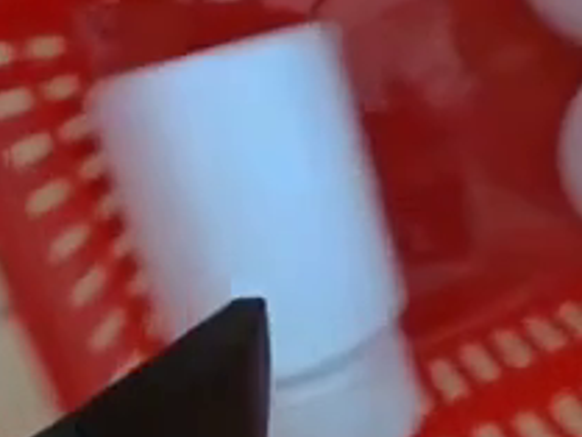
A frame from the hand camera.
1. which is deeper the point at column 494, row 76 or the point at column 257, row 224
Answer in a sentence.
I think the point at column 494, row 76.
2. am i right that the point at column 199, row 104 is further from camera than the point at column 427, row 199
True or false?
False.
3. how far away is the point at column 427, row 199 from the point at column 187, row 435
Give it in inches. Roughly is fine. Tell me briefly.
Approximately 4 inches.
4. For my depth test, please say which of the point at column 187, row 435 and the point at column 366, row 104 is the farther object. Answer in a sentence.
My answer is the point at column 366, row 104.
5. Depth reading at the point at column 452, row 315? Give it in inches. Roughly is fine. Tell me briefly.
7 inches from the camera.
